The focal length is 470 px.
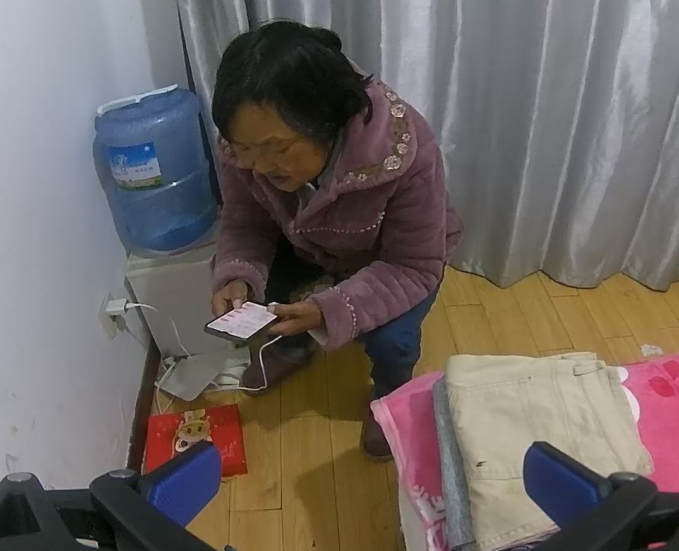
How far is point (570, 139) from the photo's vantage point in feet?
4.06

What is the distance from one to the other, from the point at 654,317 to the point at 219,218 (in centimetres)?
144.5

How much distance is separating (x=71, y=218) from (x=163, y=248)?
0.910 ft

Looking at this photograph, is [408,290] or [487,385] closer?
[487,385]

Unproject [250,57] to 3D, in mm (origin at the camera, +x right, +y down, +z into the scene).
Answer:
(-121, -294, 578)

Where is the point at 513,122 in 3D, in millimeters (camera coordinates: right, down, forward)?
(468, -437, 1200)

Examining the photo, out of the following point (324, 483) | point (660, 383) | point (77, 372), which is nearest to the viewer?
point (660, 383)

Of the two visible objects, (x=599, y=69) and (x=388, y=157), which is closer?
(x=388, y=157)

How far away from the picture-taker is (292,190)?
80.6cm

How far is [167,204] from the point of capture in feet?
3.38

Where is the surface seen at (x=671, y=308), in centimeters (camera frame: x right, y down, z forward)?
(120.3, 8.5, 141.4)

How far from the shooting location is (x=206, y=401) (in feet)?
3.91

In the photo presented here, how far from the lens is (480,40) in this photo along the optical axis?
1111 mm

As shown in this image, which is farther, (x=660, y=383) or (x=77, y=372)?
(x=77, y=372)

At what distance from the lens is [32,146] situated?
2.334 ft

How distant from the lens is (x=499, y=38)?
1.09 metres

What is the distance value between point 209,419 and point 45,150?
737 millimetres

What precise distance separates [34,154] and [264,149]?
0.47 metres

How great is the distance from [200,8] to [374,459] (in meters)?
1.15

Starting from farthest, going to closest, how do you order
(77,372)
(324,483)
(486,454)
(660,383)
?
(324,483), (77,372), (660,383), (486,454)

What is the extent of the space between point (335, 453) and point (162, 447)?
0.43m

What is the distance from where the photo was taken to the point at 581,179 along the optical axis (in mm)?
1311

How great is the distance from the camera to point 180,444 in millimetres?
1048
